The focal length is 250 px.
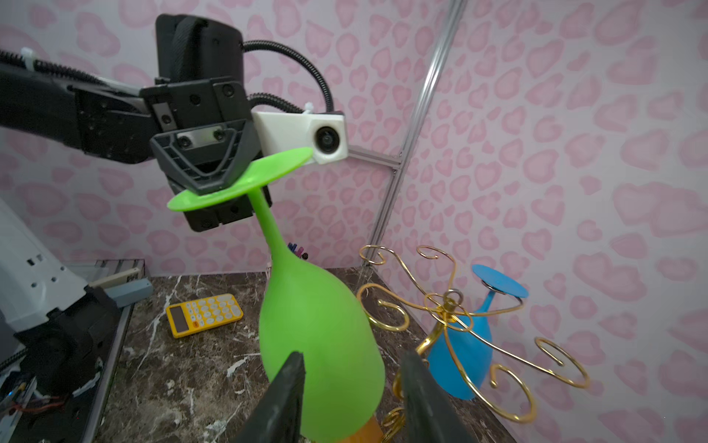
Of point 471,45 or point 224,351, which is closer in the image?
point 224,351

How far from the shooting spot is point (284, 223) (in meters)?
0.808

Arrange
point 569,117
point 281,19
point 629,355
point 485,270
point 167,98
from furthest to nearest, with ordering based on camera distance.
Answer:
point 281,19, point 569,117, point 629,355, point 485,270, point 167,98

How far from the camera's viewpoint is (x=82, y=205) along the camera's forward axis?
55.2 centimetres

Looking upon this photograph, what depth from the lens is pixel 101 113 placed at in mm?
223

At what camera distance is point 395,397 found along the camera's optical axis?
531 mm

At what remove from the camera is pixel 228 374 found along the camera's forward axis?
18.55 inches

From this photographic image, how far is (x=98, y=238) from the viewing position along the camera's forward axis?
590 mm

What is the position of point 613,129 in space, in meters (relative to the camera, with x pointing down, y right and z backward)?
(-0.166, 0.498, -0.470)

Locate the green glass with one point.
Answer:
(318,345)

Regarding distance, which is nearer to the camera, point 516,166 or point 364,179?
point 516,166

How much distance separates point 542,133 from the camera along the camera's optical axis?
22.19 inches

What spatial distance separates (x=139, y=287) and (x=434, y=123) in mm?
894

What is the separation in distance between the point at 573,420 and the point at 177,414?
72.1cm

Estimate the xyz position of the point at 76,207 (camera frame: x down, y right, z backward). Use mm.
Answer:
(-32, -613, -548)

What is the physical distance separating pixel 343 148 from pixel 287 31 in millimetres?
557

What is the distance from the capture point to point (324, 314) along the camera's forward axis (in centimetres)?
15.0

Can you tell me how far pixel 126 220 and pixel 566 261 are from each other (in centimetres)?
100.2
